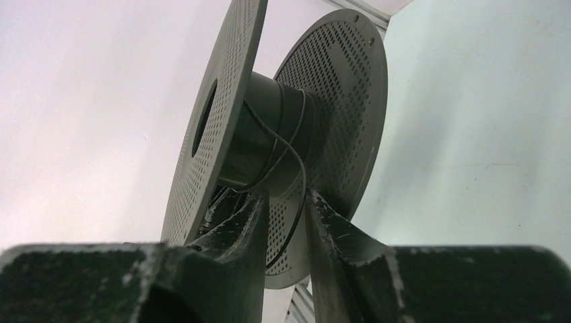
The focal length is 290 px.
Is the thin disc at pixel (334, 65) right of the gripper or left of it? Right.
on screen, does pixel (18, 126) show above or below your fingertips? In the image, pixel (18, 126) is above the fingertips.
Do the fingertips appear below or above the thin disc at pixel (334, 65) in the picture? The fingertips appear below the thin disc at pixel (334, 65) in the picture.
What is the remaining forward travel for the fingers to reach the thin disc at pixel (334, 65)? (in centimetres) About 7.2 centimetres, forward only.
